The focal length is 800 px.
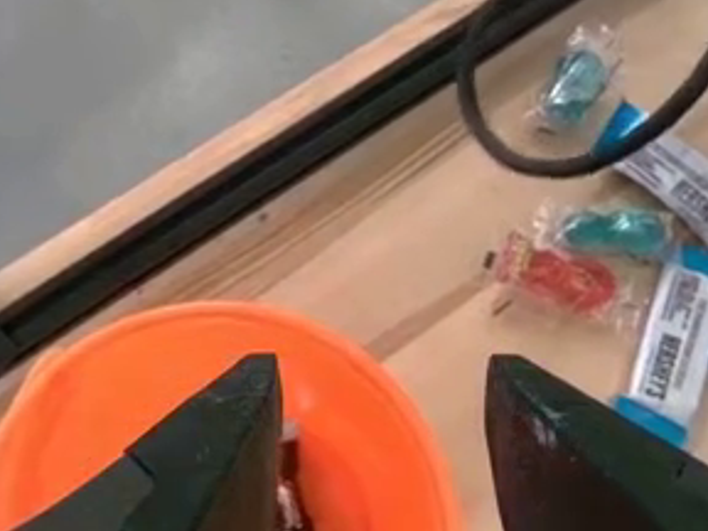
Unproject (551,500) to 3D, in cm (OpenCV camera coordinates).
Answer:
(2.1, 2.5, 8.4)

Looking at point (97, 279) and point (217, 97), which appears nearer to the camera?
point (97, 279)

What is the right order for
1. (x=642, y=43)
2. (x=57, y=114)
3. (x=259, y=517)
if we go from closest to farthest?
(x=259, y=517) < (x=642, y=43) < (x=57, y=114)

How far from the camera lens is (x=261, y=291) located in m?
0.38

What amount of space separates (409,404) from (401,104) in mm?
200

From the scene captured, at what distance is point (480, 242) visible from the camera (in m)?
0.39

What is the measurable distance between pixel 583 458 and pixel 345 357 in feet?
0.57

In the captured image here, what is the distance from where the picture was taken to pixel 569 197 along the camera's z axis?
0.40 metres

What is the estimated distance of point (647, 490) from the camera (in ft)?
0.23

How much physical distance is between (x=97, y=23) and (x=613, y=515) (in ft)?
5.00

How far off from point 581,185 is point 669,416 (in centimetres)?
11.7

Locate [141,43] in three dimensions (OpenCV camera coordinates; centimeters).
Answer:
(-38.6, -40.3, 142.1)

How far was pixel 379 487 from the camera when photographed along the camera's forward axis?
0.845 ft

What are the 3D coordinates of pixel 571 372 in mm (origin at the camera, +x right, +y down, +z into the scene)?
(98, 49, 367)

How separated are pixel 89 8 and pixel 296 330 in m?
1.37

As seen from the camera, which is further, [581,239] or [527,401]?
[581,239]

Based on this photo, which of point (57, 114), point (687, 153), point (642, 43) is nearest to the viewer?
point (687, 153)

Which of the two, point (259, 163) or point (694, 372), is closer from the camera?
point (694, 372)

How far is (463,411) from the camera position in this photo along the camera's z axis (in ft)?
1.18

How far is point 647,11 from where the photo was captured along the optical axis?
16.99 inches

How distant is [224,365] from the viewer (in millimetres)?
265

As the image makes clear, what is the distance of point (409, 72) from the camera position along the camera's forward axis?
403mm

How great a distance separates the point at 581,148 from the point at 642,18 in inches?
3.48
